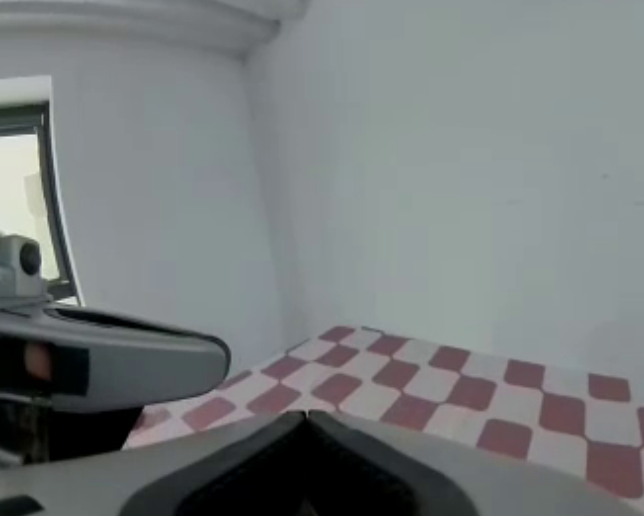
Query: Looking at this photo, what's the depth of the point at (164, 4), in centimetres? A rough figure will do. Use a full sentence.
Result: Looking through the camera, the point at (164, 4) is about 93 centimetres away.
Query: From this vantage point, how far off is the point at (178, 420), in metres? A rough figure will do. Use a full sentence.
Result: The camera sees the point at (178, 420) at a depth of 0.44 metres.
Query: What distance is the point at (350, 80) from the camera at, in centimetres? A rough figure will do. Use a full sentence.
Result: The camera is separated from the point at (350, 80) by 115 centimetres.
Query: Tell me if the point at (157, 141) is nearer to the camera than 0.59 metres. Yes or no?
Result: no
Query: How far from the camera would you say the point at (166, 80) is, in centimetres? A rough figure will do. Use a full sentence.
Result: From where the picture was taken, the point at (166, 80) is about 121 centimetres away.
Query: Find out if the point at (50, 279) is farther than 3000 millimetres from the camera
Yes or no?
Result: no
